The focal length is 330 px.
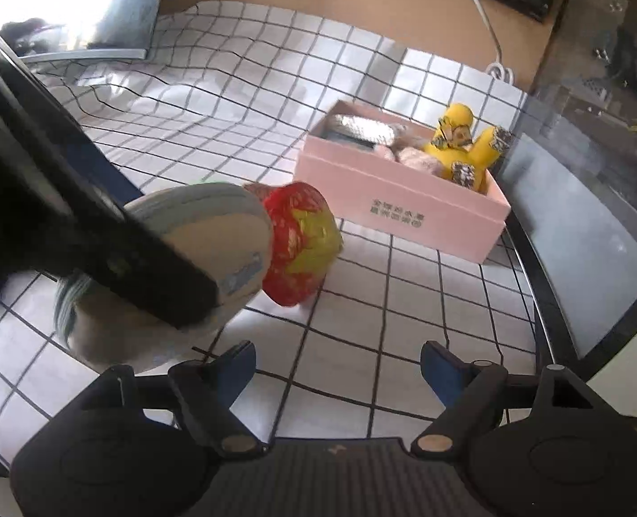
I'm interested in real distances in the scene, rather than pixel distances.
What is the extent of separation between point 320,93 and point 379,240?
28.4cm

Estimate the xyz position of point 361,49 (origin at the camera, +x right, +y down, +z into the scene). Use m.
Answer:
(0.058, -0.303, 0.408)

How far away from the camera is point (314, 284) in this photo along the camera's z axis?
0.640ft

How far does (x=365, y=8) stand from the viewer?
384mm

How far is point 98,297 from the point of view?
7.8 centimetres

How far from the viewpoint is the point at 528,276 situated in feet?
0.851

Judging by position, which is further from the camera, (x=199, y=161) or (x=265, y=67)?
(x=265, y=67)

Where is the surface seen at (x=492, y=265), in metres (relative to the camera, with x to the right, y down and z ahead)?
(0.173, 0.006, 0.298)

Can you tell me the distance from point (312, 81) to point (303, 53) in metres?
0.051

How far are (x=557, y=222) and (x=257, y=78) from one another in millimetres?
435

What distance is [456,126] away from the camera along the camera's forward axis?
301 millimetres

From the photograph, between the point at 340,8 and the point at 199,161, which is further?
the point at 340,8

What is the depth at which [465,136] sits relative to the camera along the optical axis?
309 millimetres

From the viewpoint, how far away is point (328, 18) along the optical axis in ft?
1.326

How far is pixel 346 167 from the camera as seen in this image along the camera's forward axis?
0.265 m

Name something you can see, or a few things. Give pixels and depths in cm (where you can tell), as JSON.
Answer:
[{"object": "white cable", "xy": [488, 28]}, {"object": "pink box", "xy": [399, 209], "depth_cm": 27.7}]

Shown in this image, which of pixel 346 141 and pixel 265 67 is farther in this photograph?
pixel 265 67

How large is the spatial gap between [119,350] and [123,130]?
385 mm
